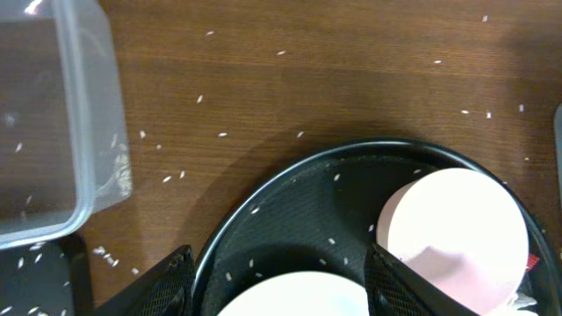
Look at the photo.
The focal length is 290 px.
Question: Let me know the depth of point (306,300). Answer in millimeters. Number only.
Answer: 253

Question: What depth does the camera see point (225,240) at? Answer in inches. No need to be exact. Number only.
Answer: 10

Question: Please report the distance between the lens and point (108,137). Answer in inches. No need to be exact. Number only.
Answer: 9

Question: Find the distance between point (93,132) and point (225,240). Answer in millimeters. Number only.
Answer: 134

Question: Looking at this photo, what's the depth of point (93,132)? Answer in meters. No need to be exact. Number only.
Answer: 0.16

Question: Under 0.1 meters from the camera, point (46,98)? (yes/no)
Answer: no

